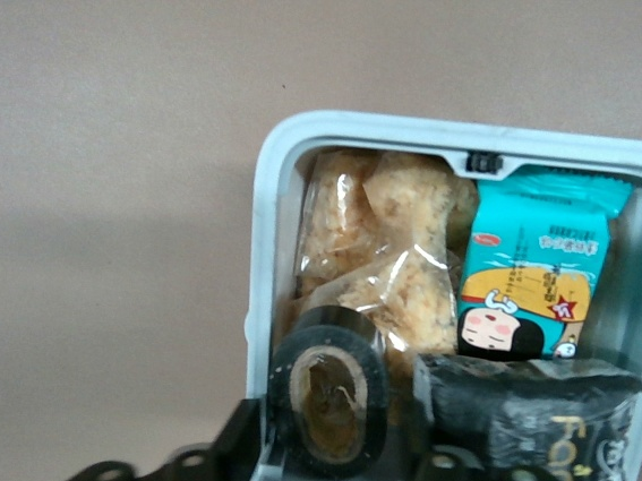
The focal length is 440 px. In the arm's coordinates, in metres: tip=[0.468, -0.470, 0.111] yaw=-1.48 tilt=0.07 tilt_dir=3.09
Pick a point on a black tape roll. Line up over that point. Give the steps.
Black tape roll: pixel (328, 378)
Where the gripper would land: (329, 442)
Gap right in the picture ≈ 0.002 m
Gap up in the picture ≈ 0.029 m
Picture right, in the arm's axes = (cos(yaw), sin(yaw)) = (cos(-1.48), sin(-1.48)) = (0.091, -0.996)
Picture up, in the arm's axes = (-sin(yaw), cos(yaw)) = (0.996, 0.091)
Move = gap right × picture right + gap up × picture up = 0.002 × (0.091, -0.996) + 0.029 × (0.996, 0.091) = (0.029, 0.001) m
New position = tip + move = (0.468, -0.470) + (0.029, 0.001) = (0.497, -0.469) m
Distance to move = √(0.029² + 0.001²) = 0.029 m
Lined up before the move (within 0.02 m)? 0.029 ≥ 0.02, so no
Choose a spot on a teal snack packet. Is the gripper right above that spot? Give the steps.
Teal snack packet: pixel (540, 229)
Where the gripper would land: (329, 442)
Gap right in the picture ≈ 0.077 m
Gap up in the picture ≈ 0.077 m
Picture right, in the arm's axes = (cos(yaw), sin(yaw)) = (cos(-1.48), sin(-1.48)) = (0.091, -0.996)
Picture up, in the arm's axes = (-sin(yaw), cos(yaw)) = (0.996, 0.091)
Move = gap right × picture right + gap up × picture up = 0.077 × (0.091, -0.996) + 0.077 × (0.996, 0.091) = (0.084, -0.070) m
New position = tip + move = (0.468, -0.470) + (0.084, -0.070) = (0.552, -0.540) m
Distance to move = √(0.084² + (-0.070)²) = 0.109 m
Lined up (within 0.02 m)? 0.109 ≥ 0.02, so no
